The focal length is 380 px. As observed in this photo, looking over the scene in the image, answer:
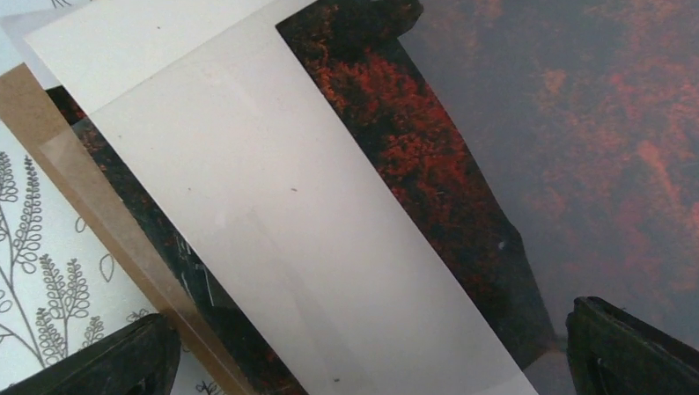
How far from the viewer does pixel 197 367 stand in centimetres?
10.0

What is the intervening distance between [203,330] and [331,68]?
0.260 feet

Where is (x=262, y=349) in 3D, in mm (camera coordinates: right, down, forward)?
(-23, 41, 100)

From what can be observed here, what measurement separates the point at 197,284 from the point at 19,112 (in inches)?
2.44

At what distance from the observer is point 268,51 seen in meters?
0.104

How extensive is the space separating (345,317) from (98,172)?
7.5cm

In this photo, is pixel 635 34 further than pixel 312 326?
Yes

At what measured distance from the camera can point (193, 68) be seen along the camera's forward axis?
101 millimetres

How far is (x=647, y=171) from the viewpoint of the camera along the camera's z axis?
0.122 metres

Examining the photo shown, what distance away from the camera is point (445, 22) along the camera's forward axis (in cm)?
11.3

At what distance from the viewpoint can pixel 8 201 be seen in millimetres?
93

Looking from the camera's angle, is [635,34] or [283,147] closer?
[283,147]

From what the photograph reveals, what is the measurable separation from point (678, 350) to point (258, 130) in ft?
0.341

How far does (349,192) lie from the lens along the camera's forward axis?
106 mm

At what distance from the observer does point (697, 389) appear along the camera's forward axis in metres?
0.061

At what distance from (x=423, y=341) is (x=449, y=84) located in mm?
76

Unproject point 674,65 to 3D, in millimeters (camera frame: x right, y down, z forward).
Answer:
(109, -44, 126)

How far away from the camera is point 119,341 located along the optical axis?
0.236ft

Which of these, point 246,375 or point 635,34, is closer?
point 246,375

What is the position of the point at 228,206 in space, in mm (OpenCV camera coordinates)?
(-32, 2, 101)

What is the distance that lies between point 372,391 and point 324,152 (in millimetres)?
68
